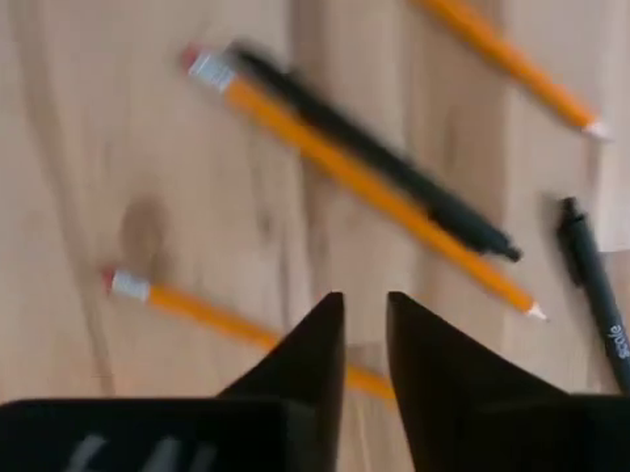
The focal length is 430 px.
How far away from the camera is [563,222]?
184 millimetres

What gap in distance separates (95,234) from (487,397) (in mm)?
161

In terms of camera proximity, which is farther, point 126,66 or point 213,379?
point 213,379

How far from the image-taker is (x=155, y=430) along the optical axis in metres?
0.035

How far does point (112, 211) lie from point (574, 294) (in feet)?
0.675

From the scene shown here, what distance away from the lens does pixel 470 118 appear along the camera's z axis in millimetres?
172

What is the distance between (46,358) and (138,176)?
0.089 metres

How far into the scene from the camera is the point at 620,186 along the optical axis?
0.183m

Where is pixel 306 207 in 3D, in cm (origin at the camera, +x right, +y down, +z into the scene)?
(-0.3, -1.2, 17.5)

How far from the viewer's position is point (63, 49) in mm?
155

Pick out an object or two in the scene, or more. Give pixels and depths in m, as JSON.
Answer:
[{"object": "black pen", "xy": [376, 150], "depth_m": 0.168}]

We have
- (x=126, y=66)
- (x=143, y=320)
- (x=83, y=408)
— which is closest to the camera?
(x=83, y=408)

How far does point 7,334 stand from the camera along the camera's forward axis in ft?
0.584

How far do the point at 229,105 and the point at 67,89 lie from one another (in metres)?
0.059

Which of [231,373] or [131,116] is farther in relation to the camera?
[231,373]

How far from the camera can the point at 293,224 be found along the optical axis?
0.176 metres

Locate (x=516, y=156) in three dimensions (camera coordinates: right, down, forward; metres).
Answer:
(0.085, -0.034, 0.176)

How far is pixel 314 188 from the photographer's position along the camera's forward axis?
17.3 cm
